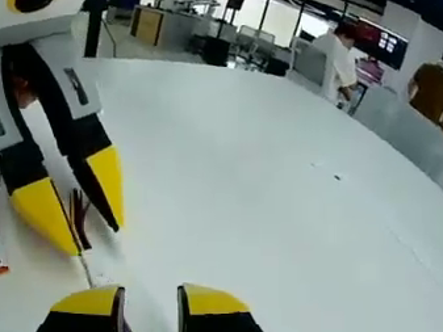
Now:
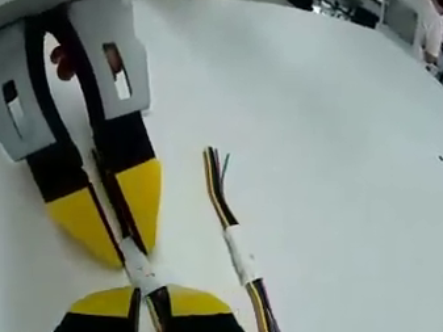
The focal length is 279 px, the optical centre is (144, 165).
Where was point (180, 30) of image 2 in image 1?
hidden
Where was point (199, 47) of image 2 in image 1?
hidden
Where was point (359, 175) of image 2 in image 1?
[234, 202]
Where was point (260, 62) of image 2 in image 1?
[143, 114]
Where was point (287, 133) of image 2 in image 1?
[157, 173]
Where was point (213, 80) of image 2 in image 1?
hidden
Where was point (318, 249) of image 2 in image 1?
[183, 269]
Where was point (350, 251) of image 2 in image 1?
[222, 269]
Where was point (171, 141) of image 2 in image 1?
hidden
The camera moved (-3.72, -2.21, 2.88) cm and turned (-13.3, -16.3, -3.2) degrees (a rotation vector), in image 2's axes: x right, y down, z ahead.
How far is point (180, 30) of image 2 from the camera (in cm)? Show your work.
Same point in image 1: hidden, so can't triangulate
Depth ≈ 35.4 cm
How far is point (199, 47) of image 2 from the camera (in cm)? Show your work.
Same point in image 1: hidden, so can't triangulate
Depth ≈ 31.9 cm
